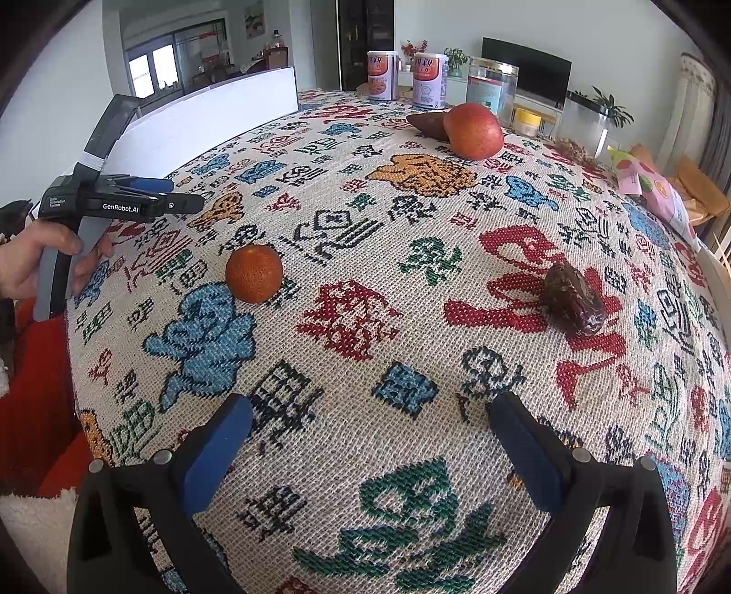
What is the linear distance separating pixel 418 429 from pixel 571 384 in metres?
0.083

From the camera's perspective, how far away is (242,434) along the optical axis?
94mm

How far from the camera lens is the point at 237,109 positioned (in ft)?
1.082

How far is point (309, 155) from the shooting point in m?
0.273

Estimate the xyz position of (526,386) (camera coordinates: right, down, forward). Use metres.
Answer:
(0.073, 0.034, 0.113)

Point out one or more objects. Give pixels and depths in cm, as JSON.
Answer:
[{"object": "brown sweet potato", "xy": [427, 125], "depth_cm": 29.1}, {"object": "big red-orange fruit", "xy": [474, 130], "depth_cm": 22.0}, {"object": "small orange", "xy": [254, 273], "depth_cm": 13.0}, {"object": "dark date", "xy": [574, 299], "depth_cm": 11.4}]

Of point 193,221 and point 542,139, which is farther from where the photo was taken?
point 542,139

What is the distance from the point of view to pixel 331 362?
0.125 metres

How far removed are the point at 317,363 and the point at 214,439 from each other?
0.195ft

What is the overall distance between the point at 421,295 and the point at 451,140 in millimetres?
211

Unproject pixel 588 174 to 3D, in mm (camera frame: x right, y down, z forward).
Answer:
(328, -209, 286)

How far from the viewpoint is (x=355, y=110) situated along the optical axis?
0.410 m

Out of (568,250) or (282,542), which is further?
(568,250)

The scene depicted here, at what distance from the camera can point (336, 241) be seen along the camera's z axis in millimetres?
175

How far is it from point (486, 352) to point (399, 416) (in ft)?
0.170

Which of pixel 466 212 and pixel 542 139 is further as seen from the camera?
pixel 542 139

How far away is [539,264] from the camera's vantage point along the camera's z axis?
0.530 ft

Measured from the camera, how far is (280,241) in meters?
0.176
